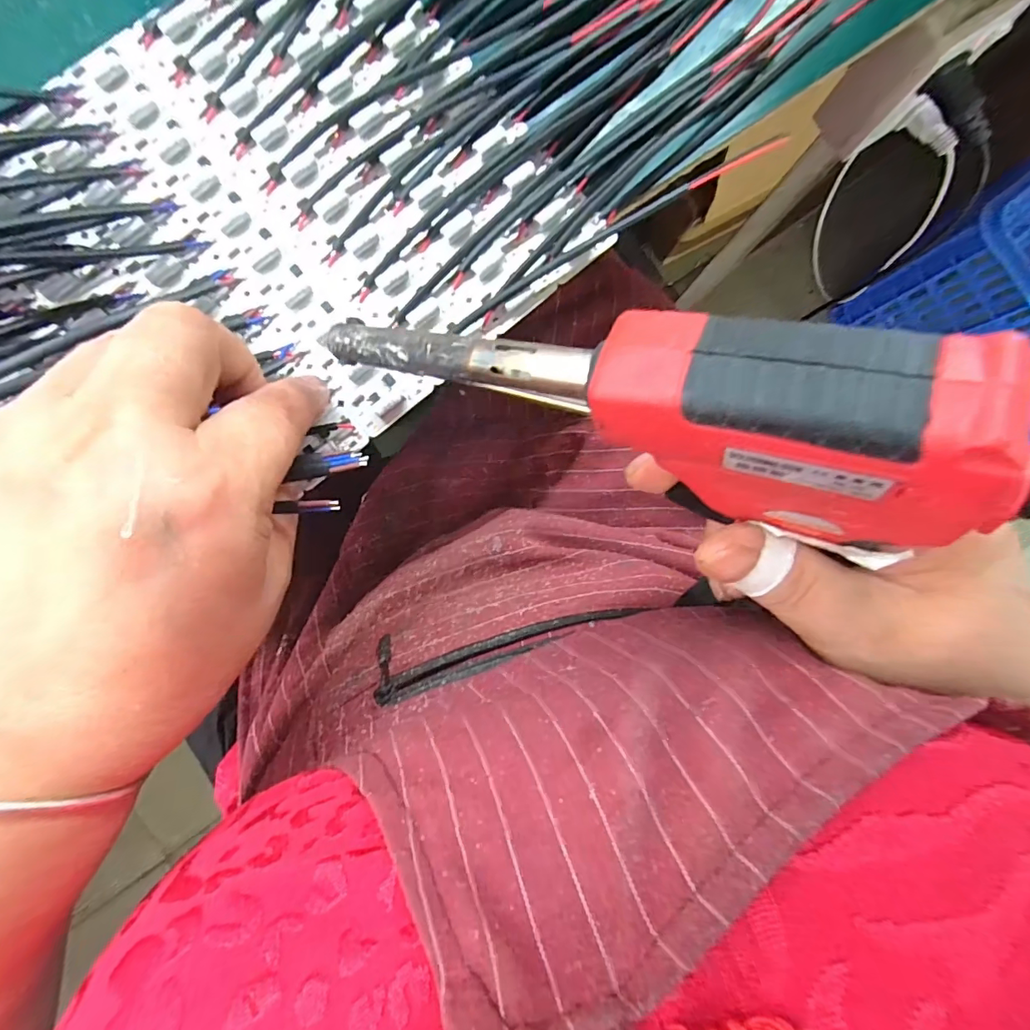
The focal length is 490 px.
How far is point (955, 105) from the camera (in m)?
0.30
